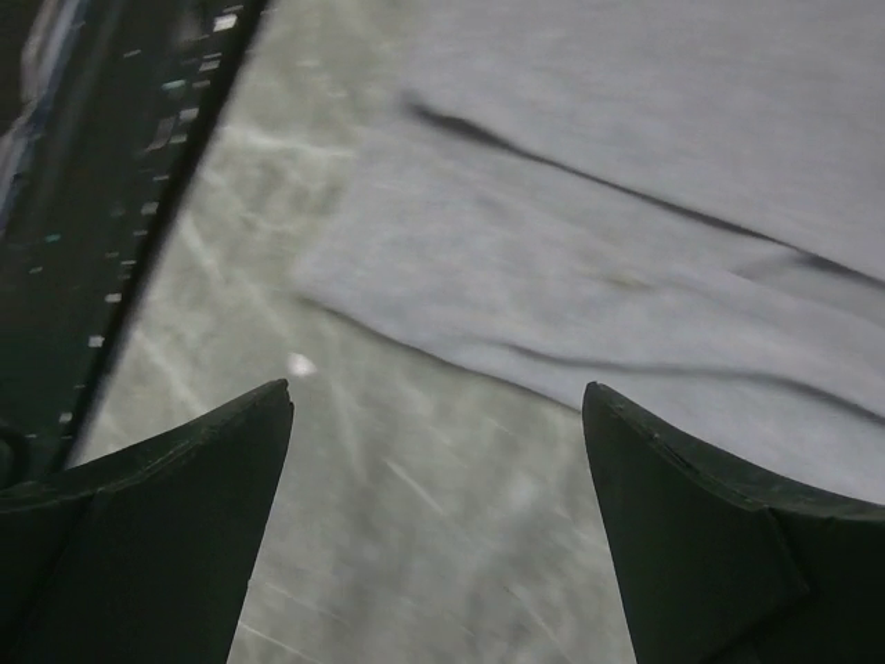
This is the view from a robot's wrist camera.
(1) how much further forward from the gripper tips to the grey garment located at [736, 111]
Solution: Ignoring sideways offset, the grey garment located at [736, 111] is ahead of the fingertips along the tool axis by 0.105 m.
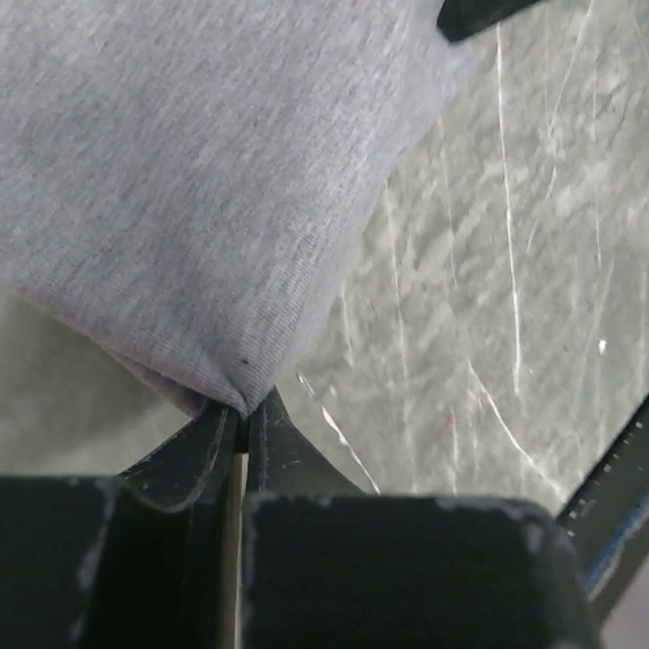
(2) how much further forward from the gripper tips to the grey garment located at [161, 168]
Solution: Ignoring sideways offset, the grey garment located at [161, 168] is ahead of the fingertips along the tool axis by 0.056 m.
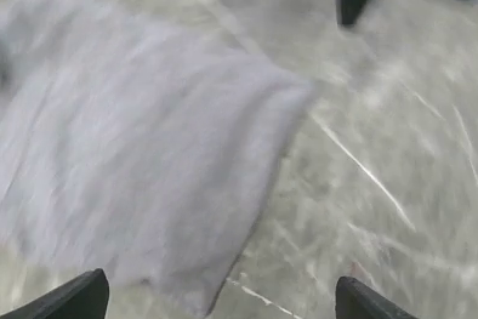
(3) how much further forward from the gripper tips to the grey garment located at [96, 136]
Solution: Ignoring sideways offset, the grey garment located at [96, 136] is ahead of the fingertips along the tool axis by 0.195 m.
